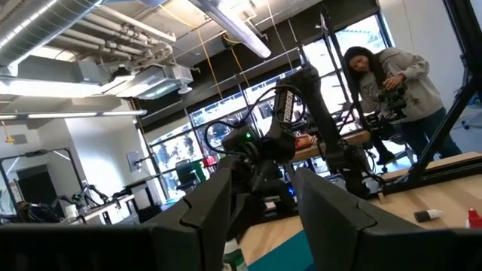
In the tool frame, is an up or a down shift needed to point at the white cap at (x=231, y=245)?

down

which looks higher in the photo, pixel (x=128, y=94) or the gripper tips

pixel (x=128, y=94)

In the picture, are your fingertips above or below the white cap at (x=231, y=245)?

above

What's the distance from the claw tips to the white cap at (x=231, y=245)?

approximately 31.8 cm

